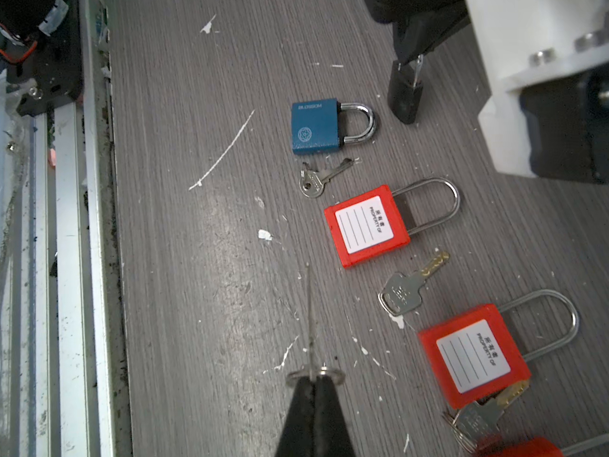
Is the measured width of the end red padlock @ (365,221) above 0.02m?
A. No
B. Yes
B

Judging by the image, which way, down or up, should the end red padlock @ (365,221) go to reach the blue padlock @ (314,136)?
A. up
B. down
A

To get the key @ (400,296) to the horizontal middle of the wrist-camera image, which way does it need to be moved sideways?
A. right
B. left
B

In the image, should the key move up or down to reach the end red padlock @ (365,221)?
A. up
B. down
A

